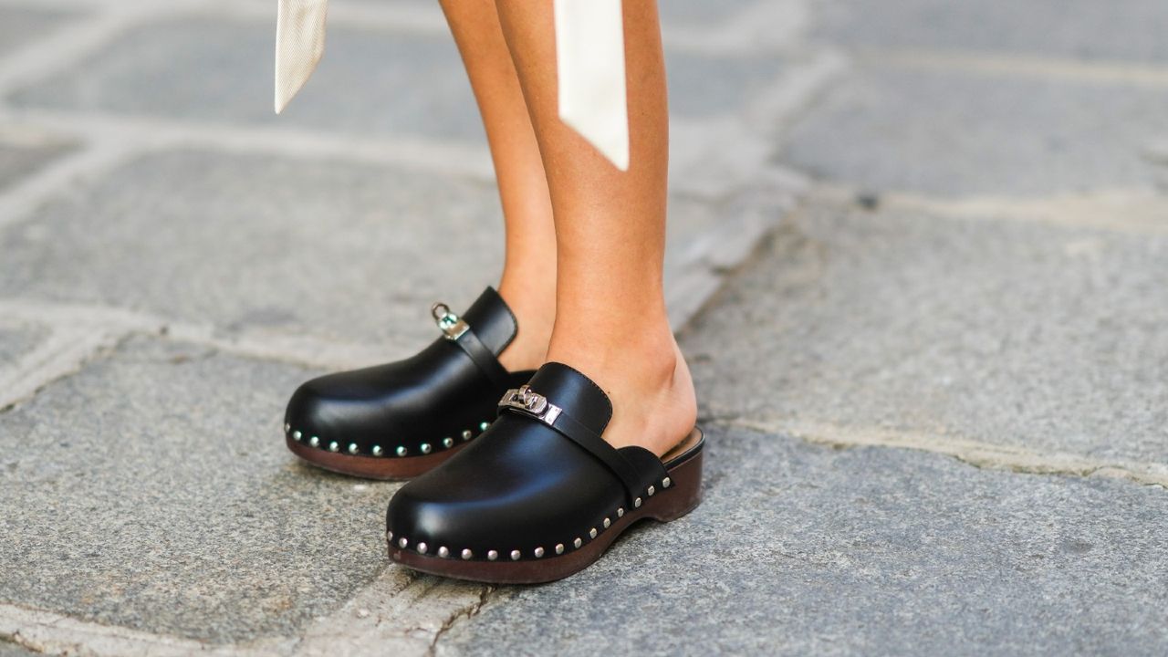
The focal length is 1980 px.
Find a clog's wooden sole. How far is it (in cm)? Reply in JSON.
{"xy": [590, 549], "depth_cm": 135.1}
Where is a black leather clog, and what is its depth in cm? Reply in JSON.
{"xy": [540, 489], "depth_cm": 132.5}
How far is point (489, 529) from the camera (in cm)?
130.6
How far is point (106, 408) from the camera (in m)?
1.58
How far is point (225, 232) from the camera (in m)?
1.97
